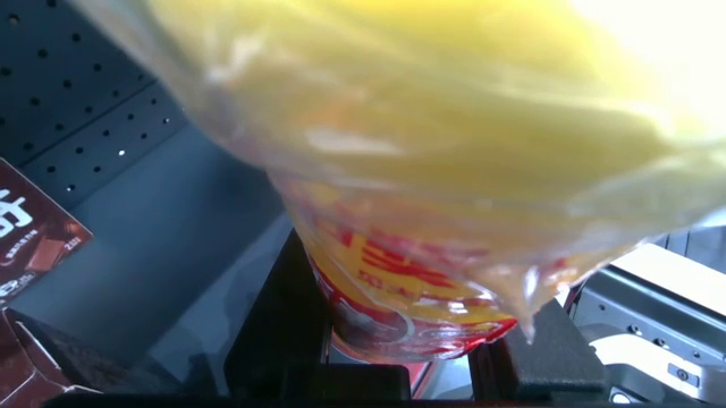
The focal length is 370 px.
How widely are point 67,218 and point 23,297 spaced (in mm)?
62

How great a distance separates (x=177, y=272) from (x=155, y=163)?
0.11 metres

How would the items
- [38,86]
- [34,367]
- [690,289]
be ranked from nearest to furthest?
[34,367] < [38,86] < [690,289]

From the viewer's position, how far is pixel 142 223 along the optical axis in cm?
29.7

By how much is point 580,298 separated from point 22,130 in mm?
503

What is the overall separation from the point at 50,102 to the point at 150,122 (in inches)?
2.93

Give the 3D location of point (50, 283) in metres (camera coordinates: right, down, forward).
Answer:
(-0.225, 0.054, 0.264)

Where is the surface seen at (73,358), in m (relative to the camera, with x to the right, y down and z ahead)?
(-0.091, 0.047, 0.115)

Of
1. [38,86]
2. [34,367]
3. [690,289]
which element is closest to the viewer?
[34,367]

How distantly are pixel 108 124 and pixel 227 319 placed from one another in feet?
0.60

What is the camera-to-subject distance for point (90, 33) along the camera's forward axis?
0.845 ft

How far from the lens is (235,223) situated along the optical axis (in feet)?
0.99

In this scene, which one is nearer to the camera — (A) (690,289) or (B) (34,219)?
(B) (34,219)

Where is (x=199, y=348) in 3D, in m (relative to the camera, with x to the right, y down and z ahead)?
(-0.110, 0.095, 0.250)

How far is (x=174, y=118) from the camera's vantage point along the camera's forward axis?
1.123ft

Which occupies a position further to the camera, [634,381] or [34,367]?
[634,381]

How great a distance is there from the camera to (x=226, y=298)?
268 millimetres

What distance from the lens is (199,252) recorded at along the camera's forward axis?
288mm

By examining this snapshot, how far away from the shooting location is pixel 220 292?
27.1cm

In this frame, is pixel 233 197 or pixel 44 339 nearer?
pixel 44 339

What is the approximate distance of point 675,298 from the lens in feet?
1.22

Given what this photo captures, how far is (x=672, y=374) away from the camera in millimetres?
341

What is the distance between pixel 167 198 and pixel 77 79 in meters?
0.10
